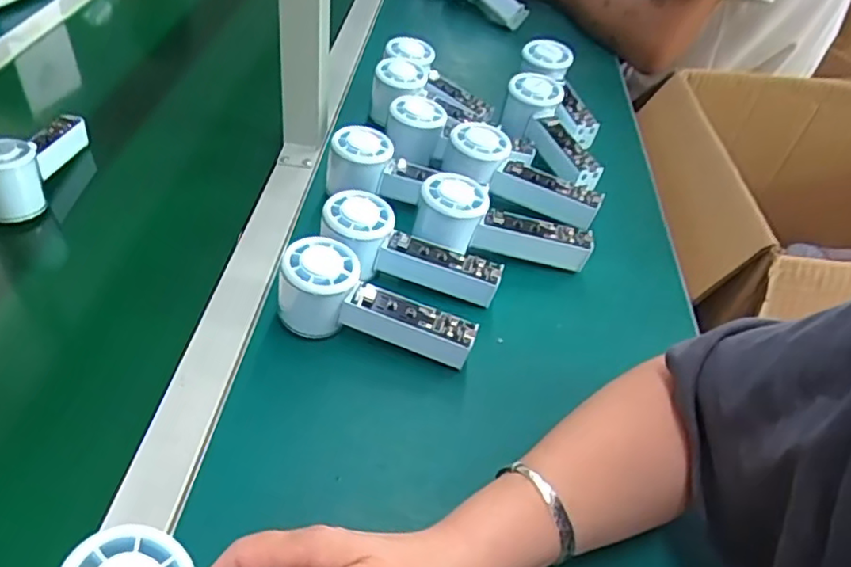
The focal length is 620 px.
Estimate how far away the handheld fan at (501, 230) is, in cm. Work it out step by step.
Opposite edges: (418, 198), (587, 261)
True span ≈ 15.7 cm
Apparent span = √((587 − 418)² + (261 − 198)²) = 180 px
Depth = focal length × true span / apparent span = 620 × 15.7 / 180 = 54.1 cm
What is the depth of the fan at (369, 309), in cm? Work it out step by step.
Opposite edges: (277, 277), (479, 327)
True span ≈ 16.0 cm
Apparent span = √((479 − 277)² + (327 − 277)²) = 208 px
Depth = focal length × true span / apparent span = 620 × 16.0 / 208 = 47.7 cm
